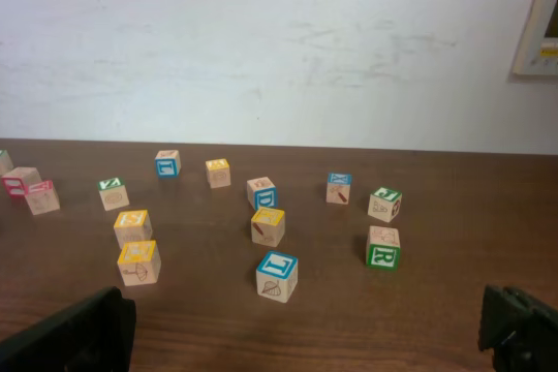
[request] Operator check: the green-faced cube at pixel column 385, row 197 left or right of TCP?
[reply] Right.
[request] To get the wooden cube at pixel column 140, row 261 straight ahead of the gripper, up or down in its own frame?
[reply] Down.
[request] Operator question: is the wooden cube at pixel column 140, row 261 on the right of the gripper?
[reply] No.
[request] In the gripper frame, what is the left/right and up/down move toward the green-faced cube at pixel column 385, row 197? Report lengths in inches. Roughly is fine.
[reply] Right: 5 in, down: 5 in.
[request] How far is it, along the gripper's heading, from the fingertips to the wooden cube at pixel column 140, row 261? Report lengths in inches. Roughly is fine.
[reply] 7 in.
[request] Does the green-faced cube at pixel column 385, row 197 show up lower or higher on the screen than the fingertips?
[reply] Higher.
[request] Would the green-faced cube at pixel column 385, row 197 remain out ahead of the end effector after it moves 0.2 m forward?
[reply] Yes.
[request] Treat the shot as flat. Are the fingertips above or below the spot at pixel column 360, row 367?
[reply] Above.
